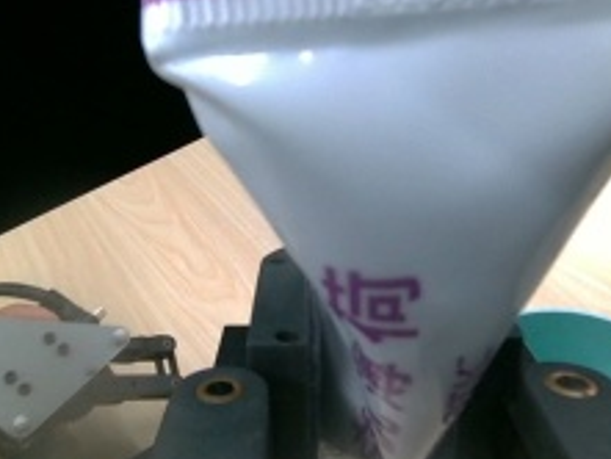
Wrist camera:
As for the spot at pixel column 363, row 78 and the spot at pixel column 277, row 396, the farther away is the spot at pixel column 277, row 396.
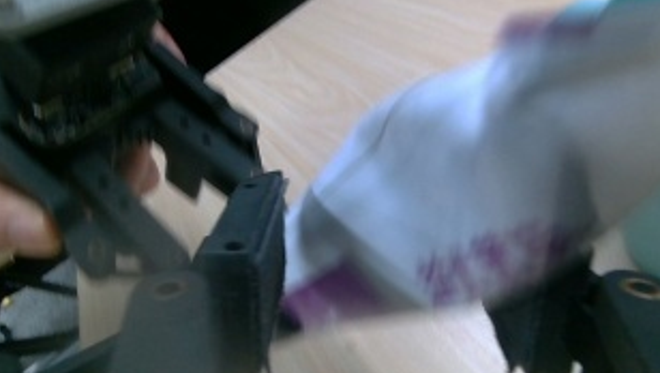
As for the spot at pixel column 603, row 1 and the spot at pixel column 226, row 73, the farther away is the spot at pixel column 226, row 73.
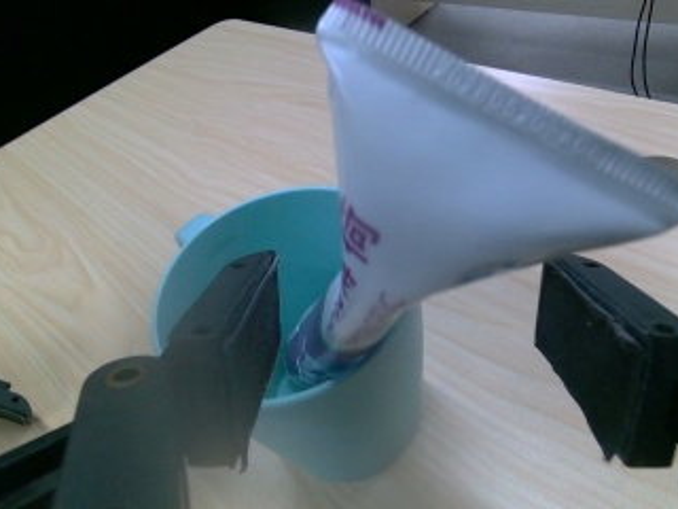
As for the spot at pixel column 403, row 427 and the spot at pixel column 246, row 274, the farther away is the spot at pixel column 403, row 427.
